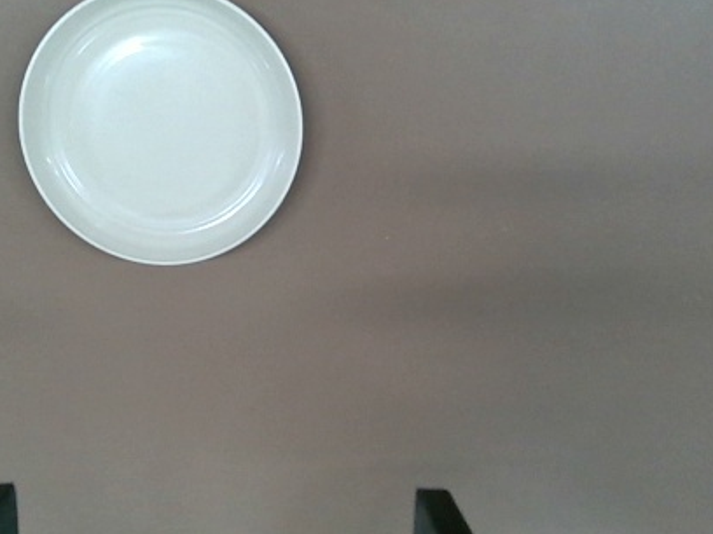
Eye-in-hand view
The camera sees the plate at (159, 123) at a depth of forty-nine centimetres.
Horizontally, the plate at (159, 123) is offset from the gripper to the left.
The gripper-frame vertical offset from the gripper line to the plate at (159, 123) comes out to twelve centimetres up.
